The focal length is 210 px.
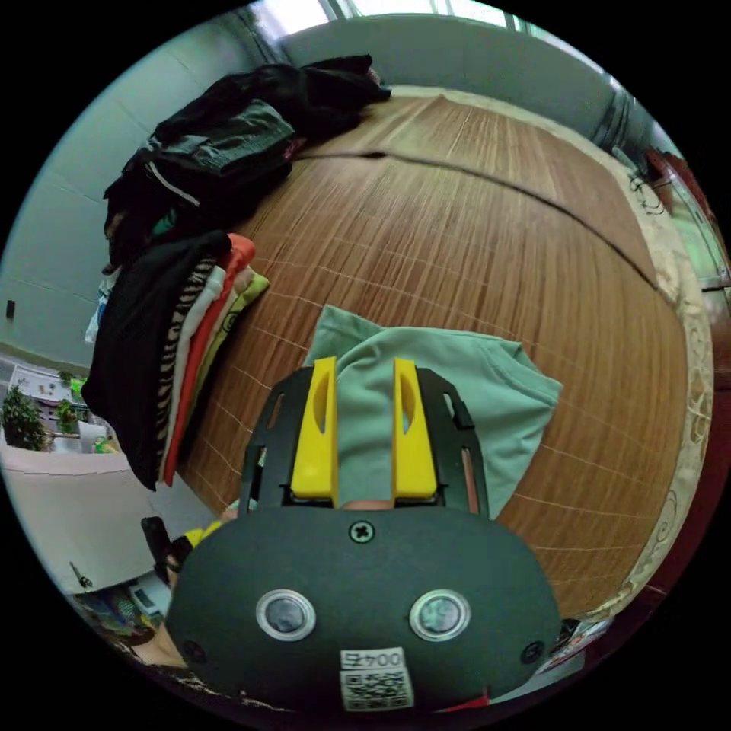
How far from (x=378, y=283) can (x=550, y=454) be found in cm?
34.7

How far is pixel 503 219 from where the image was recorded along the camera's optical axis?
270 millimetres

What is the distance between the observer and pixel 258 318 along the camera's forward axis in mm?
324

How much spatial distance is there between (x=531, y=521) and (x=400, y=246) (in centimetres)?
45.5

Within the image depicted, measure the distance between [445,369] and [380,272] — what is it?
168 mm

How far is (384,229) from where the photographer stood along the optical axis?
0.996ft

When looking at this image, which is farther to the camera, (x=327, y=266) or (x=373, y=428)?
(x=327, y=266)

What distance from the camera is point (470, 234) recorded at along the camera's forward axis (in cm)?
27.7

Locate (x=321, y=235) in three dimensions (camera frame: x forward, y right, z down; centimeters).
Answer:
(32.4, -7.8, -23.6)

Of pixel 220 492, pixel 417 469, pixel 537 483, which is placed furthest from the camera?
pixel 220 492

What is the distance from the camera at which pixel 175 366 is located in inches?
9.46

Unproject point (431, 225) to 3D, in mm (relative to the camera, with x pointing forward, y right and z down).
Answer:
(290, 105, -235)

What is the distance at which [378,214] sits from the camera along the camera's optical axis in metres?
0.310

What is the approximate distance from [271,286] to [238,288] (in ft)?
0.194

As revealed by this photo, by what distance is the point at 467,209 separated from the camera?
0.929 ft

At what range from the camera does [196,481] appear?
308 millimetres

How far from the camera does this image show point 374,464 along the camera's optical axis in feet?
0.790

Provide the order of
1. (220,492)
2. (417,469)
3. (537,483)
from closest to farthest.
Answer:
(417,469) < (537,483) < (220,492)

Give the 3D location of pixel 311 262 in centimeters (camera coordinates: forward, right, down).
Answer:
(32.0, -9.2, -18.0)

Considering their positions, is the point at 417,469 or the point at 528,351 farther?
the point at 528,351

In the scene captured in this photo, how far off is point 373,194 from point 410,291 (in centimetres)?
22.5

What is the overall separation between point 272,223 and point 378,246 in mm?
247

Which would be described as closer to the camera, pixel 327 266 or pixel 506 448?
pixel 506 448
